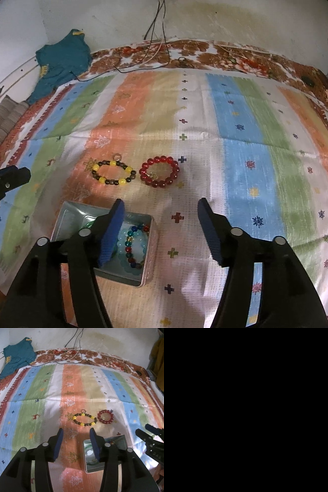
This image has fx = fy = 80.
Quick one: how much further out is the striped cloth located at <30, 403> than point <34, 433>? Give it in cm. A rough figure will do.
Around 6cm

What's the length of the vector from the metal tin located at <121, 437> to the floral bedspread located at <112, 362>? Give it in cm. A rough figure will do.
Around 86cm

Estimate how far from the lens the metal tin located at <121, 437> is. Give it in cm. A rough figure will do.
Around 22cm

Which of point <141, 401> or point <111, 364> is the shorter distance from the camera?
Point <141, 401>

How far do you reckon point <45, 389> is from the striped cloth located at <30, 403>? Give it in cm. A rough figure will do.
Around 11cm

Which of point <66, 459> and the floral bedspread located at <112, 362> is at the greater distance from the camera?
The floral bedspread located at <112, 362>

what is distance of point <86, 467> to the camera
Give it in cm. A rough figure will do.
Around 15cm

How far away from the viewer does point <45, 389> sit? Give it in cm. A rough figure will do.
Around 35cm

